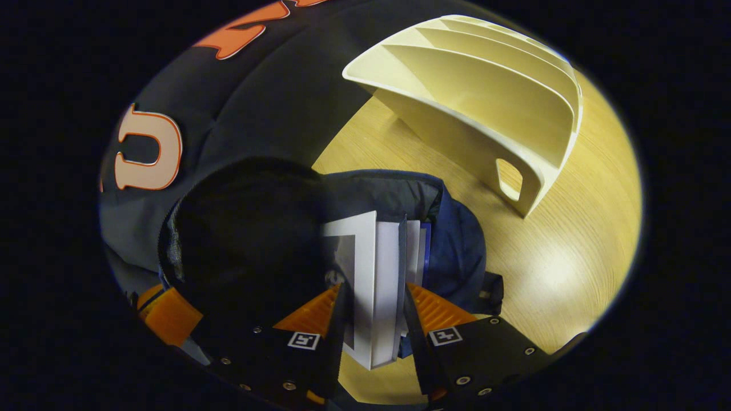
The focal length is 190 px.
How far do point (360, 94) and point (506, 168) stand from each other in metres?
0.455

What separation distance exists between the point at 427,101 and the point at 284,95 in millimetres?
382

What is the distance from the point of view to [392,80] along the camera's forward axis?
0.610 ft

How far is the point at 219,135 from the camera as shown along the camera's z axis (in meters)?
0.281

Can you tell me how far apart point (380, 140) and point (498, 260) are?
0.336 m

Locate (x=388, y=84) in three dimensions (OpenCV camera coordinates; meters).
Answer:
(0.030, -0.191, 0.189)

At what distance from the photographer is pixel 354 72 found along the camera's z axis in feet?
0.520

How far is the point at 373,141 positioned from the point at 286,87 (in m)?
0.252

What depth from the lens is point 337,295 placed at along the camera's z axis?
0.122 m

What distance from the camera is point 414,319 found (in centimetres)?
9.0

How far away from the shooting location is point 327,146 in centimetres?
51.4

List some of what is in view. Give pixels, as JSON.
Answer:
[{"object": "white book", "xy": [369, 268]}]

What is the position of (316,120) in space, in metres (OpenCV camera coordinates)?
(-0.135, -0.281, 0.432)

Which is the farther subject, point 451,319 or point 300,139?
point 300,139

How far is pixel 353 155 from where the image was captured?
0.417 m

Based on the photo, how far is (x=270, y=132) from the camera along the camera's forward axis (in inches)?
14.77

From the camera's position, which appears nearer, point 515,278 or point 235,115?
point 515,278

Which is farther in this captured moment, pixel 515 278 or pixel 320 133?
pixel 320 133
